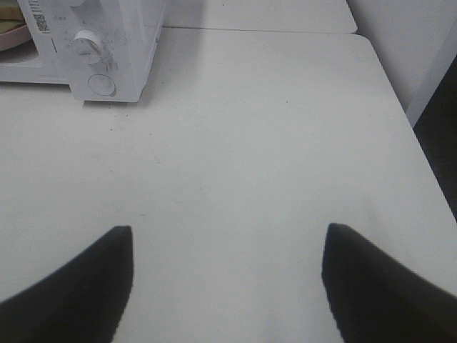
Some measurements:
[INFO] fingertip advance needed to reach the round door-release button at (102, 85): 40.1 centimetres
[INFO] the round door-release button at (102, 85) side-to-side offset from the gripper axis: Left by 16.5 centimetres
